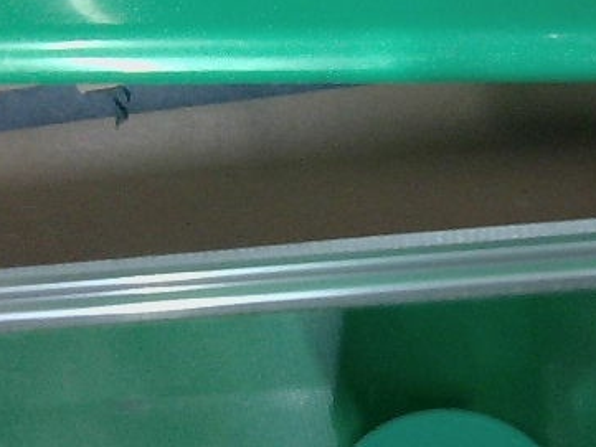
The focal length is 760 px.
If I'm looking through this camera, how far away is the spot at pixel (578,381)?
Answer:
140 millimeters.
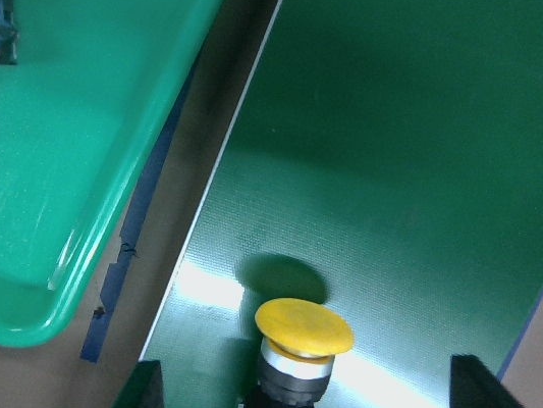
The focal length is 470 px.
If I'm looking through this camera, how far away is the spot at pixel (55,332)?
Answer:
238 millimeters.
